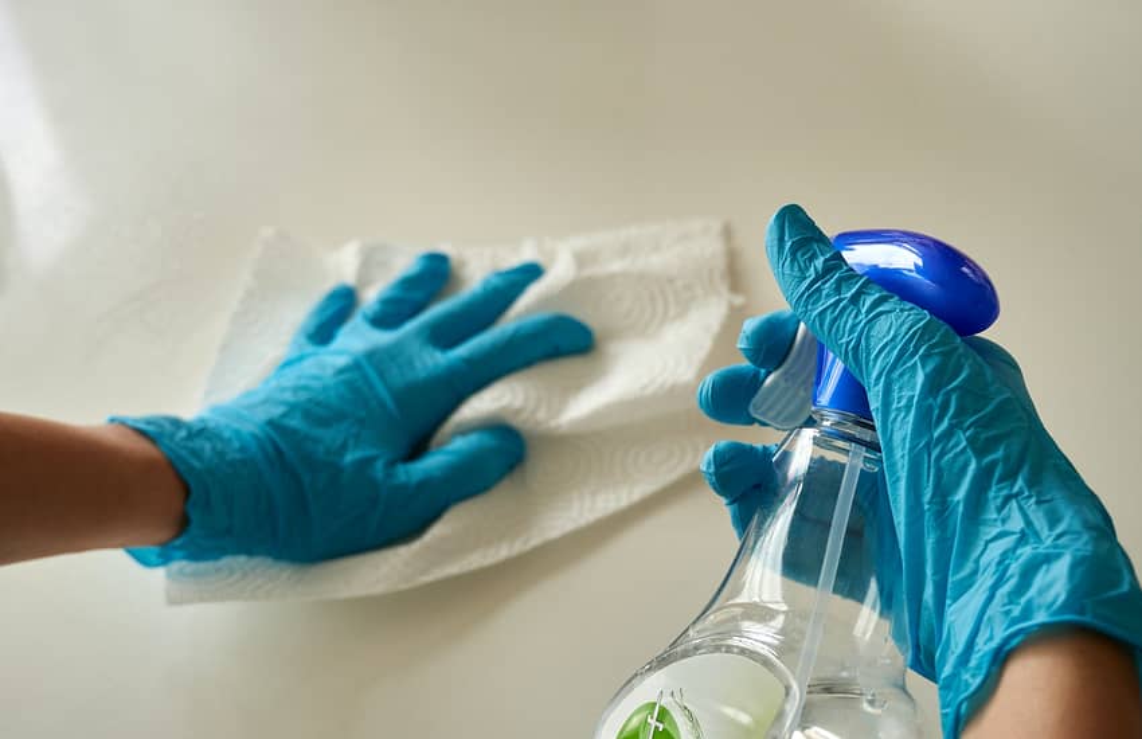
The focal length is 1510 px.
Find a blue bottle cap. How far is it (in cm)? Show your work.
Location: (912, 284)
Edge pixels: (813, 406), (957, 249)
Apparent span = sqrt((957 - 813)^2 + (406 - 249)^2) = 213 px
True span ≈ 6.7 cm
Distance = focal length * true span / apparent span = 1510 * 6.7 / 213 = 47.5 cm
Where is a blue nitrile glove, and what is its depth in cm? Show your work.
Location: (359, 423)
Edge pixels: (137, 556), (560, 315)
Apparent span = sqrt((560 - 137)^2 + (556 - 315)^2) = 487 px
True span ≈ 21.2 cm
Distance = focal length * true span / apparent span = 1510 * 21.2 / 487 = 65.7 cm
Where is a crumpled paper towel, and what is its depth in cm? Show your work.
Location: (554, 403)
Edge pixels: (167, 569), (727, 311)
Apparent span = sqrt((727 - 167)^2 + (569 - 311)^2) = 617 px
True span ≈ 27.6 cm
Distance = focal length * true span / apparent span = 1510 * 27.6 / 617 = 67.5 cm
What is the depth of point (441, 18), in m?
0.856
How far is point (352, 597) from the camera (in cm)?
63.5
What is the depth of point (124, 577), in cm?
65.0
